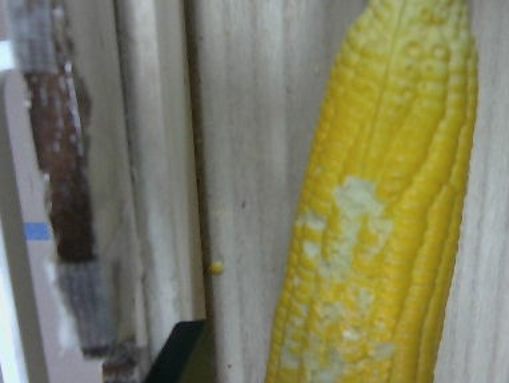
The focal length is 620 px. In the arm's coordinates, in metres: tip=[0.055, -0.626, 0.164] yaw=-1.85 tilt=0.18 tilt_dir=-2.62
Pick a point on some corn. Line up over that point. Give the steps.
Corn: at (360, 312)
Going straight down, the gripper lands at: (389, 321)
Error right in the image ≈ -0.008 m
Error up in the image ≈ 0.003 m
Image right, in the arm's axes = (cos(yaw), sin(yaw)) = (cos(-1.85), sin(-1.85)) = (-0.276, -0.961)
Image up, in the arm's axes = (-sin(yaw), cos(yaw)) = (0.961, -0.276)
Move = error right × image right + error up × image up = -0.008 × (-0.276, -0.961) + 0.003 × (0.961, -0.276) = (0.005, 0.007) m
Goal = tip + move = (0.055, -0.626) + (0.005, 0.007) = (0.060, -0.619) m
Length of the move = √(0.005² + 0.007²) = 0.009 m
Lined up to begin with (within 0.02 m)? 0.009 < 0.02, so yes
